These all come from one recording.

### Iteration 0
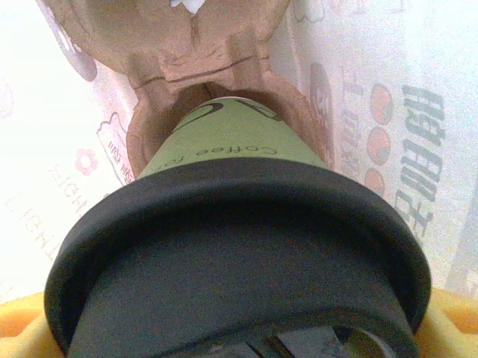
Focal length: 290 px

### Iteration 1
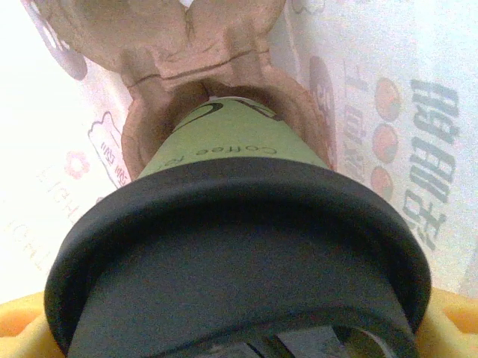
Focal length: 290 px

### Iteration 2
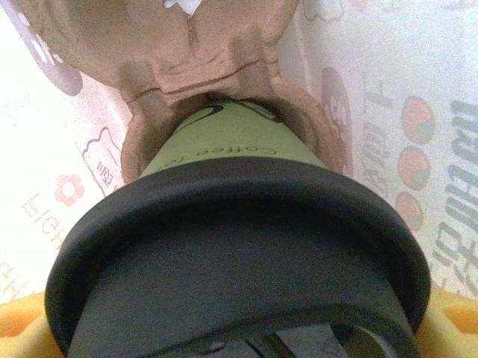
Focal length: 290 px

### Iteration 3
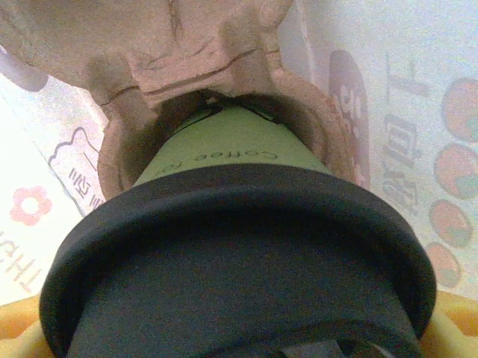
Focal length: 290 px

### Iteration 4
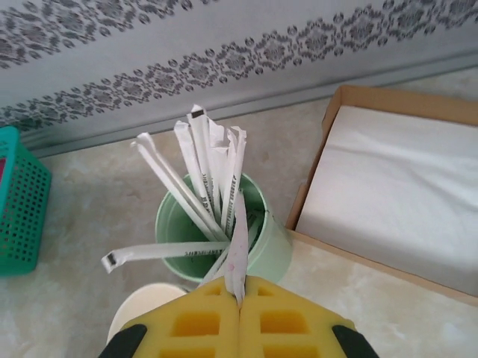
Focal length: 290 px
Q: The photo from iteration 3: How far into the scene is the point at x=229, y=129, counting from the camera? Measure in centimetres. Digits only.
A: 9.3
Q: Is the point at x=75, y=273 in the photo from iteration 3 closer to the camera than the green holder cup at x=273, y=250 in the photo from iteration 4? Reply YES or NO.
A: YES.
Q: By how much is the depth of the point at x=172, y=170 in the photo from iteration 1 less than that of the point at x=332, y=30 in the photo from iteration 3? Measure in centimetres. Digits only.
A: 6.8
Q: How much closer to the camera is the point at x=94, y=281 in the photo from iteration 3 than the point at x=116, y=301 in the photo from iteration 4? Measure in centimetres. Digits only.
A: 36.1
